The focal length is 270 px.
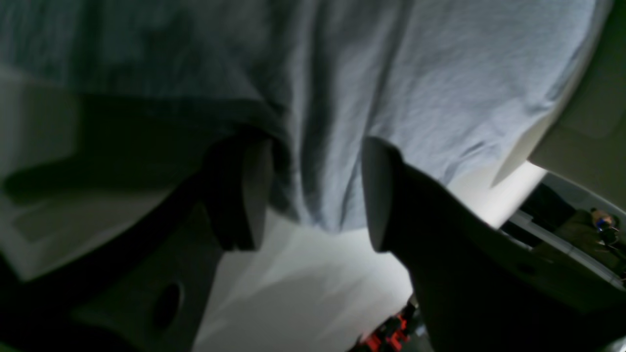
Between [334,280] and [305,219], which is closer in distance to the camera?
[305,219]

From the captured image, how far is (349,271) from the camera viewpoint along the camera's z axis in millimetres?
258

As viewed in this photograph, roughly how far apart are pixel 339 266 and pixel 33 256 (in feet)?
0.638

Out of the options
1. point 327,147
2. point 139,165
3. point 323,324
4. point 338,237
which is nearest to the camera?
point 139,165

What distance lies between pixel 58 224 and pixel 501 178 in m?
0.485

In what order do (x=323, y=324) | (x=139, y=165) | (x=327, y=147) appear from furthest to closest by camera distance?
1. (x=323, y=324)
2. (x=327, y=147)
3. (x=139, y=165)

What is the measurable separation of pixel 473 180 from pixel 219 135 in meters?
0.307

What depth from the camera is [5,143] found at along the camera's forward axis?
0.066 meters

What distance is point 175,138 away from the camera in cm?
9.0

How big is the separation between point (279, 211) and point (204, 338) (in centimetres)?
11.3

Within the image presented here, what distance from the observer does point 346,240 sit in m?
0.208

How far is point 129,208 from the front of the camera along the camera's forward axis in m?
0.094

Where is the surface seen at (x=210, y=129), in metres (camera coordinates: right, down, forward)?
(-0.037, -0.017, 0.095)

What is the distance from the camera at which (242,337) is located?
0.703ft

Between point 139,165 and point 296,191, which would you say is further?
point 296,191

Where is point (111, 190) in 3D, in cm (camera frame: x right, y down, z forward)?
(-6.6, 0.5, 8.7)

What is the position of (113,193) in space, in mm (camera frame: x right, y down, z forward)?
(-66, 6, 88)

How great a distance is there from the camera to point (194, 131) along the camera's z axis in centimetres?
9.2

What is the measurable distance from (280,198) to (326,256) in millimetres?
91

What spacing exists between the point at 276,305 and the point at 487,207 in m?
0.439

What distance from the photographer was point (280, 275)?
0.183m

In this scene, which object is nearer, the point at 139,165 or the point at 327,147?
the point at 139,165

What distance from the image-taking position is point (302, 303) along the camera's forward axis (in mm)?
239
